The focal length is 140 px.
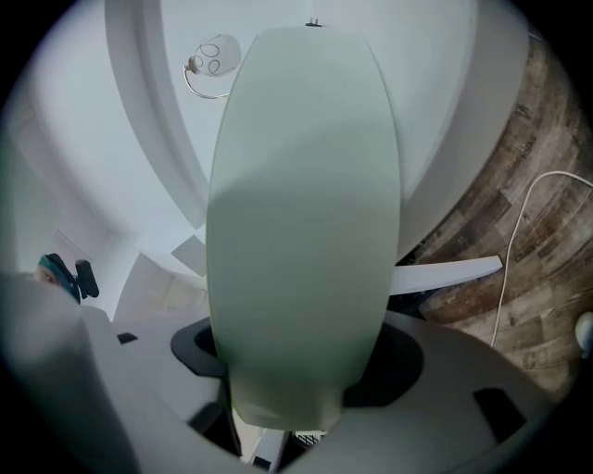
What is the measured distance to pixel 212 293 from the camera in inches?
2.12

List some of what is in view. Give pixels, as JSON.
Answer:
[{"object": "folder", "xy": [302, 231]}]
